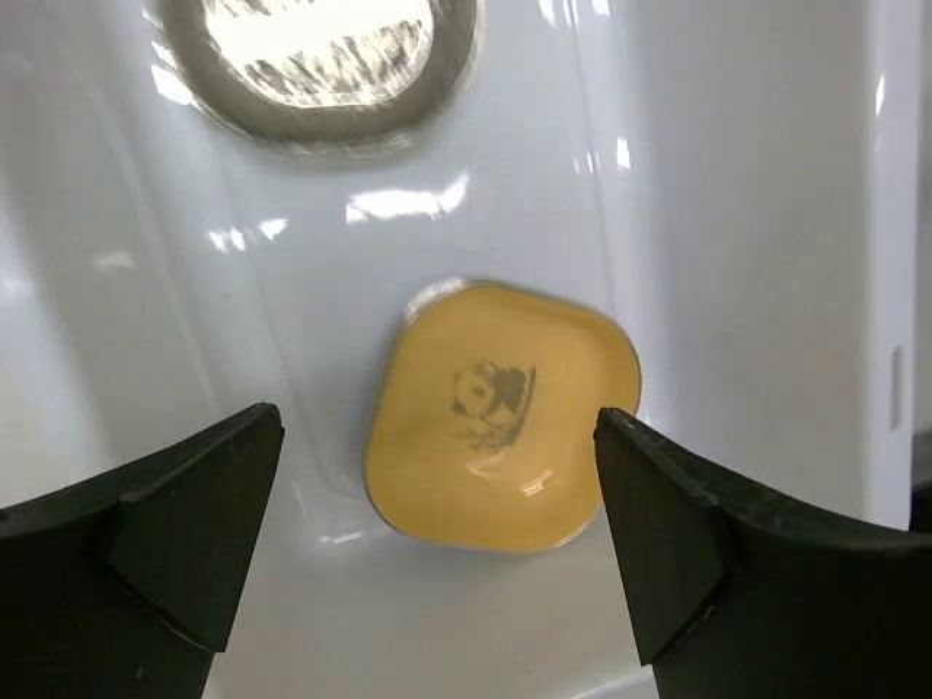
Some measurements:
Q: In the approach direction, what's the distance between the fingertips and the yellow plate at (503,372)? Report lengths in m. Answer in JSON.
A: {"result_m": 0.125}
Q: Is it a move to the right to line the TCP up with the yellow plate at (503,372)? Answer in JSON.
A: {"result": true}
